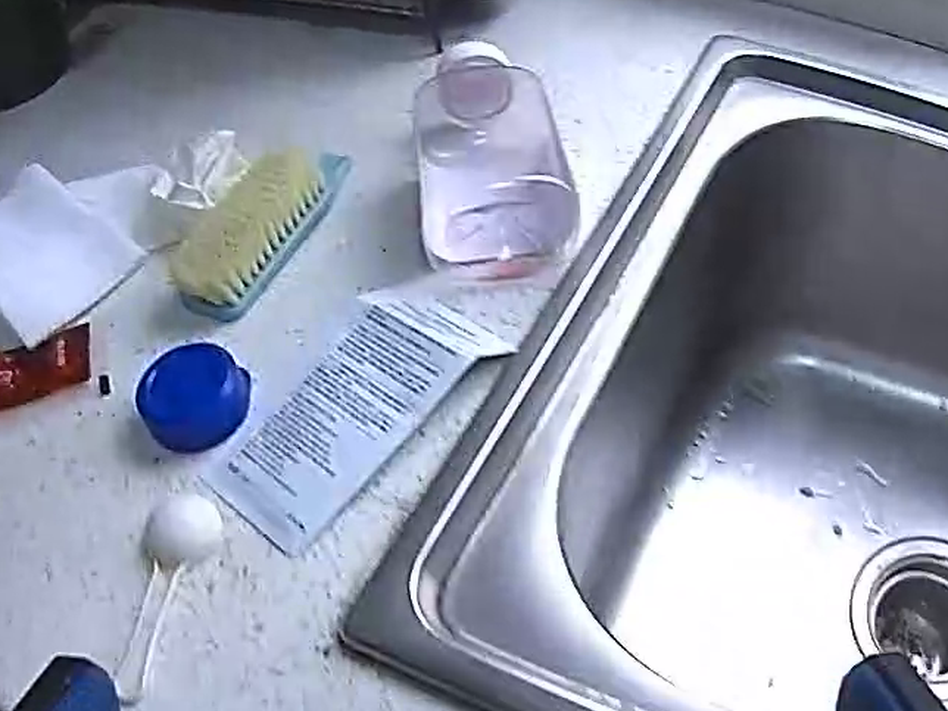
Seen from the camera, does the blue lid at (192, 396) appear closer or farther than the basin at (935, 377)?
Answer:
closer
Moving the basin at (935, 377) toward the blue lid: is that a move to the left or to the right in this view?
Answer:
left
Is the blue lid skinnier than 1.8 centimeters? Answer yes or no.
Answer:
no
